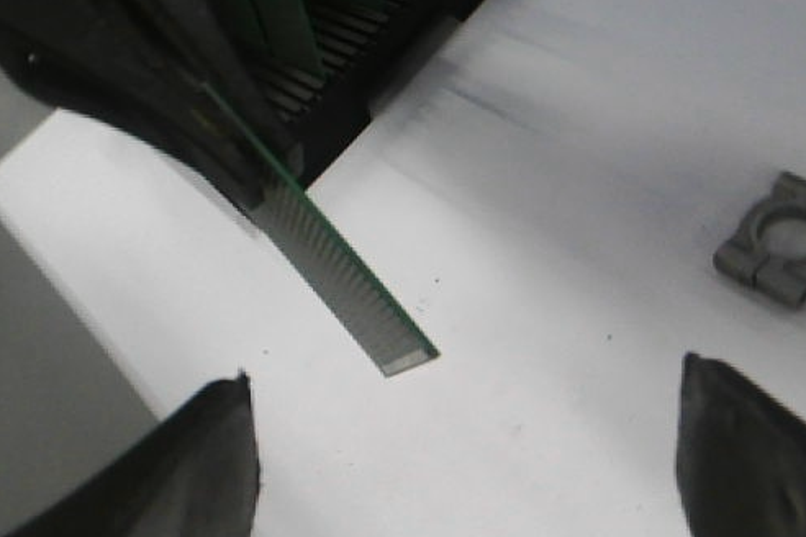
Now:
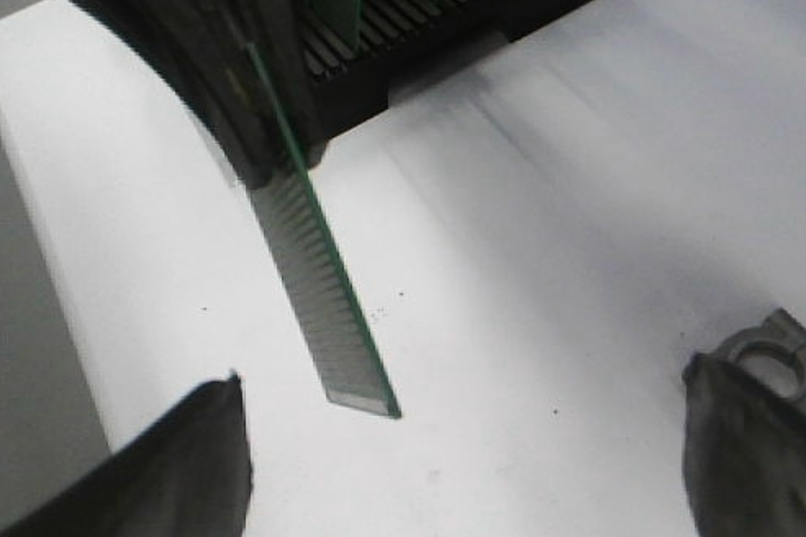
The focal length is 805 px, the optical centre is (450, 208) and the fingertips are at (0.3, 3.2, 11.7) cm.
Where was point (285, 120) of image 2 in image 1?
[256, 138]
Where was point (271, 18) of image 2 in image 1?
[213, 55]
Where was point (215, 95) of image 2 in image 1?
[189, 136]
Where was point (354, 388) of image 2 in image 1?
[398, 351]
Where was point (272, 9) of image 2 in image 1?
[212, 47]
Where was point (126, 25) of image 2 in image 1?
[98, 105]
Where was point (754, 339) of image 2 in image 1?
[769, 209]
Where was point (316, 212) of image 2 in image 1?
[318, 215]
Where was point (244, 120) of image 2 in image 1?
[221, 148]
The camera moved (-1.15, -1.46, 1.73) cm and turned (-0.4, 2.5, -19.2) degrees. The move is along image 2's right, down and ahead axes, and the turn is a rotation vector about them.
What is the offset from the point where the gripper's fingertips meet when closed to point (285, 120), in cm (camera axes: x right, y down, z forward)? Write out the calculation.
Same point in image 1: (256, 138)
Lens distortion: small
With the camera's turn undone = (256, 138) rotated by (0.4, -2.5, 19.2) degrees = (254, 65)
Disparity in y = 65 - 120 = -55 px
Pixels from centre = 65 - 208 = -143 px
Depth = (focal length * move down - pixels from centre * move ahead) / disparity = (805 * (-1.46) - (-143) * 1.73) / (-55) = (-1175.3 - (-247.39)) / (-55) = -927.91 / (-55) = 16.9 cm
Right of the camera = (x - centre x) * depth / focal length = (285 - 450) * 16.9 / 805 = -3.5 cm
Down from the camera = (y - centre y) * depth / focal length = (120 - 208) * 16.9 / 805 = -1.8 cm
From the fingertips = (right, down, depth) - fingertips = (-3.5, -1.8, 16.9) - (0.3, 3.2, 11.7) = (-3.8, -5.0, 5.2) cm
Between the fingers? no
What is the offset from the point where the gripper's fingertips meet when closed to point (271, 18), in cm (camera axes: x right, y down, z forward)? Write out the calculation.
Same point in image 1: (213, 55)
Lens distortion: small
With the camera's turn undone = (213, 55) rotated by (0.4, -2.5, 19.2) degrees = (240, -29)
Disparity in y = -29 - 18 = -47 px
Pixels from centre = -29 - 208 = -237 px
Depth = (focal length * move down - pixels from centre * move ahead) / disparity = (805 * (-1.46) - (-237) * 1.73) / (-47) = (-1175.3 - (-410.01)) / (-47) = -765.29 / (-47) = 16.3 cm
Right of the camera = (x - centre x) * depth / focal length = (271 - 450) * 16.3 / 805 = -3.6 cm
Down from the camera = (y - centre y) * depth / focal length = (18 - 208) * 16.3 / 805 = -3.8 cm
From the fingertips = (right, down, depth) - fingertips = (-3.6, -3.8, 16.3) - (0.3, 3.2, 11.7) = (-3.9, -7.0, 4.6) cm
Between the fingers? no
